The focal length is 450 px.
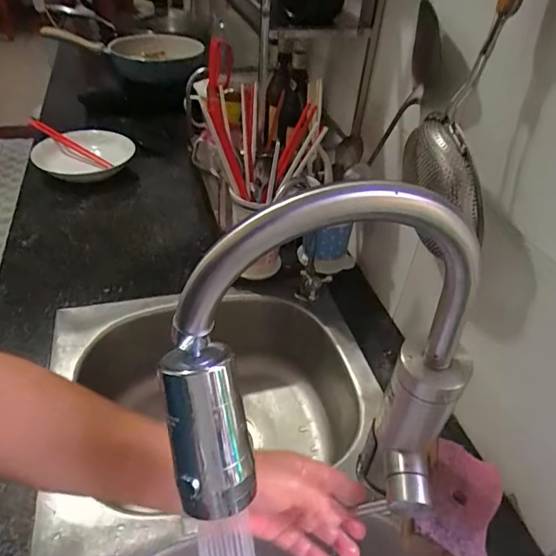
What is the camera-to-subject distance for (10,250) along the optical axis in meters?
0.757

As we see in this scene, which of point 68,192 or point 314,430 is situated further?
point 68,192

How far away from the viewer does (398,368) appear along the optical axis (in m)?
0.372

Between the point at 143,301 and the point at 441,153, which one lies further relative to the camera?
the point at 143,301

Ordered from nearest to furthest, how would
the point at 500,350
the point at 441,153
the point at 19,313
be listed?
the point at 441,153
the point at 500,350
the point at 19,313

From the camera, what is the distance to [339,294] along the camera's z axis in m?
0.742

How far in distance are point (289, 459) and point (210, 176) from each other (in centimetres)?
68.7

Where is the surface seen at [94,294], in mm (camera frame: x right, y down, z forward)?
(-287, 25, 710)

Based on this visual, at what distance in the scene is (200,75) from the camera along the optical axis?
1.093 meters

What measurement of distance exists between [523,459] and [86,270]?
2.210ft

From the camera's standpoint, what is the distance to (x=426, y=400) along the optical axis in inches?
13.88

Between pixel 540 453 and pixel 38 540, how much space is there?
49.8cm

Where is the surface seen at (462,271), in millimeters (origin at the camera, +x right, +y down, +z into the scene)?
(119, -4, 292)

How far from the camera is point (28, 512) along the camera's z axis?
17.76 inches

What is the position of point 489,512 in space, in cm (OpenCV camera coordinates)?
(20.3, 22.5, 43.5)

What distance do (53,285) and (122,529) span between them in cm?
41.8

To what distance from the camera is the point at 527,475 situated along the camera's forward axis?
476 mm

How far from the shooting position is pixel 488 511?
437 millimetres

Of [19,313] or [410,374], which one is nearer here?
[410,374]

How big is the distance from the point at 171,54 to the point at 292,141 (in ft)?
2.659

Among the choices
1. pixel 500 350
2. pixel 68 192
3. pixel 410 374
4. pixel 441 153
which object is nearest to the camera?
pixel 410 374

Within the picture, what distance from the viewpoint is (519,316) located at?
45.9 centimetres

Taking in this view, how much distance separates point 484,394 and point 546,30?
1.208 ft
